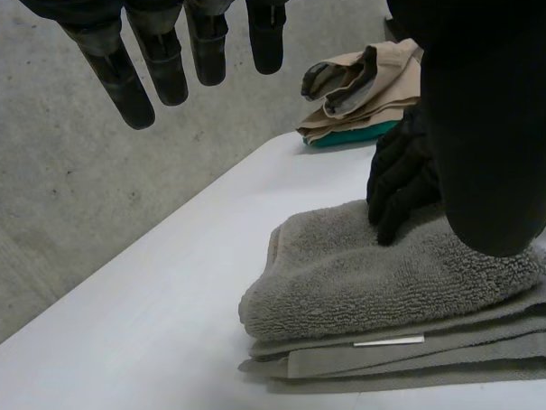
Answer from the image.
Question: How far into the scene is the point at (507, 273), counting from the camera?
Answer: Approximately 21.1 cm

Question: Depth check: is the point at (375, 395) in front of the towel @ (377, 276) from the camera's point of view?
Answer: Yes

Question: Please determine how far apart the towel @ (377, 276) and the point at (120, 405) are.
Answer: Approximately 24.4 cm

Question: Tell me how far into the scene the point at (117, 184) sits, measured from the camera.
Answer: Approximately 66.4 cm

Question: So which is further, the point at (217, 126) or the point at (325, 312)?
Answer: The point at (217, 126)

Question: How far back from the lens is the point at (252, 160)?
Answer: Approximately 85.8 cm

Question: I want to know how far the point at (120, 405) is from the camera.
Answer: Approximately 30.3 cm

